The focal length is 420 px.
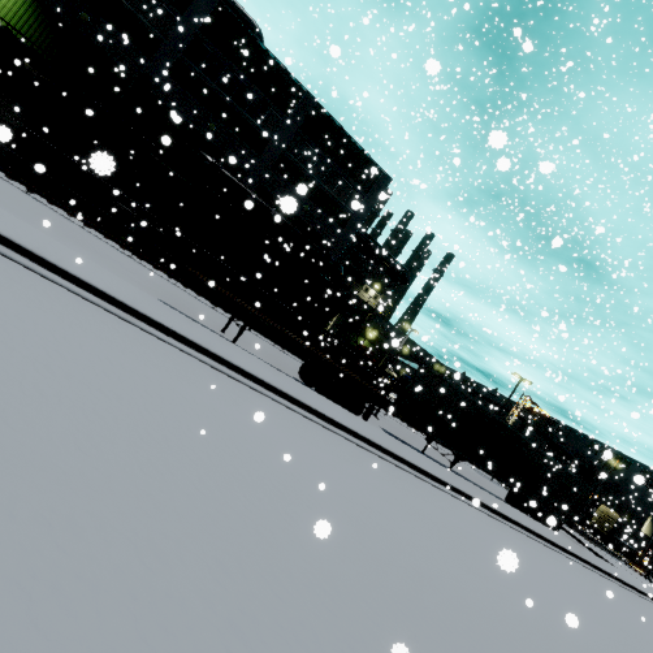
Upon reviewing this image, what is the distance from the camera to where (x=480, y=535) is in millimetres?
11791

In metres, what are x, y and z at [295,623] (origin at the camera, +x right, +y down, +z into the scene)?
(-0.25, 2.58, 3.67)

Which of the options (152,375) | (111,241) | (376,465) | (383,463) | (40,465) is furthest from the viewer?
(111,241)

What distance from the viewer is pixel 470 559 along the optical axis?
8822mm

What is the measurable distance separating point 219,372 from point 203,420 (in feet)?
11.9

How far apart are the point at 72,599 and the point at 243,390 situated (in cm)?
747

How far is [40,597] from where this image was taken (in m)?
2.55

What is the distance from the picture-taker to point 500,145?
2743 mm

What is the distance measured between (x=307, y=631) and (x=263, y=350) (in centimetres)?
1638

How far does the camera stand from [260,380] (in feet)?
36.9

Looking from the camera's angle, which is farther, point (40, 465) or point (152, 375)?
point (152, 375)

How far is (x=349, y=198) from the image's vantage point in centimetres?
3179

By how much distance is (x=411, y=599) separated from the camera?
17.9 ft

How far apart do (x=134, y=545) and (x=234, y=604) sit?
3.05ft

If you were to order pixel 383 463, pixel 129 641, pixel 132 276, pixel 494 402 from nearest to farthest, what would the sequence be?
pixel 129 641
pixel 383 463
pixel 132 276
pixel 494 402

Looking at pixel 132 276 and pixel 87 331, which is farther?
pixel 132 276

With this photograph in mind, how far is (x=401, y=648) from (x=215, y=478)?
2689 millimetres

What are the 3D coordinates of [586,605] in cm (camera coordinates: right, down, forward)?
(763, 816, 1196)

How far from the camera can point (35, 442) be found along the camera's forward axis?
379 cm

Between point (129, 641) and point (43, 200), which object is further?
point (43, 200)

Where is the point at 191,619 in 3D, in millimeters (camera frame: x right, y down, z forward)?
(-947, 2084, 3046)

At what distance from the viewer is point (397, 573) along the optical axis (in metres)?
5.94

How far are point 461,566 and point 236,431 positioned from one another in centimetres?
511
